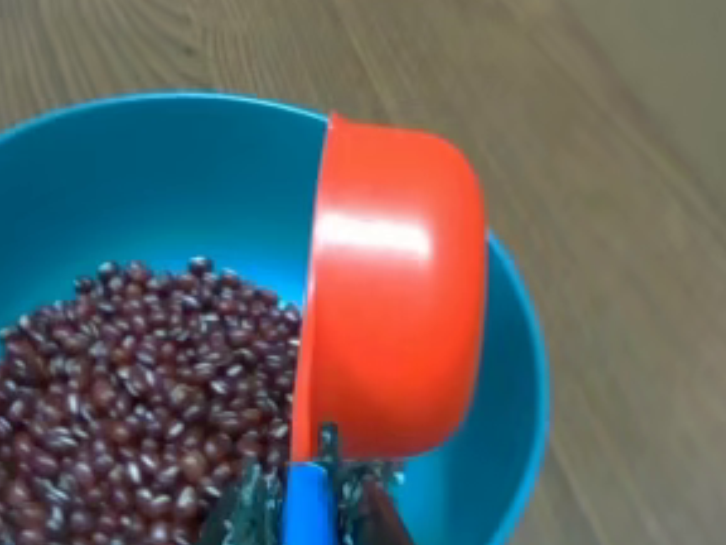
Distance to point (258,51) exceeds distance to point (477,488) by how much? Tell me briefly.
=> Approximately 9 in.
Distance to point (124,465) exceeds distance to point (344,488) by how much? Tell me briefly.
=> Approximately 5 in.
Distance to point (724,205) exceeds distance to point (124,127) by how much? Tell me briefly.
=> Approximately 8 in.
